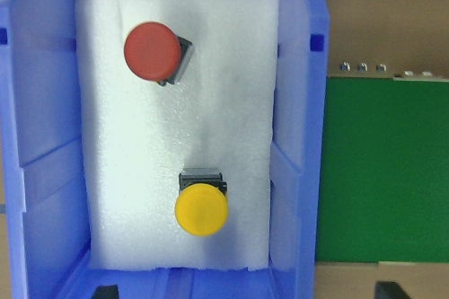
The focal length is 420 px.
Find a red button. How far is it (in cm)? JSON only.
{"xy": [151, 44], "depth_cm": 28.5}
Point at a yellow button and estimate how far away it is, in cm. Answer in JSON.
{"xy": [201, 207], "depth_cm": 30.3}
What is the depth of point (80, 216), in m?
0.383
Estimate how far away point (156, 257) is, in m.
0.397
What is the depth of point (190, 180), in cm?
35.8
